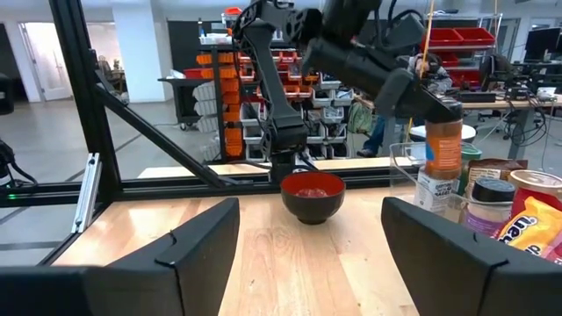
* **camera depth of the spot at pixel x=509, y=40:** 442.2 centimeters.
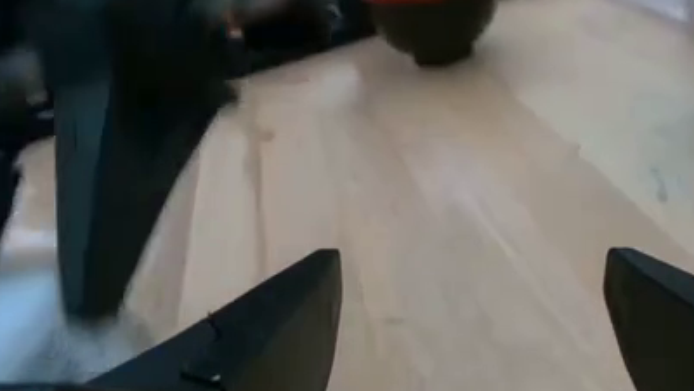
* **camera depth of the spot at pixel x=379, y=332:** 25.0 centimeters.
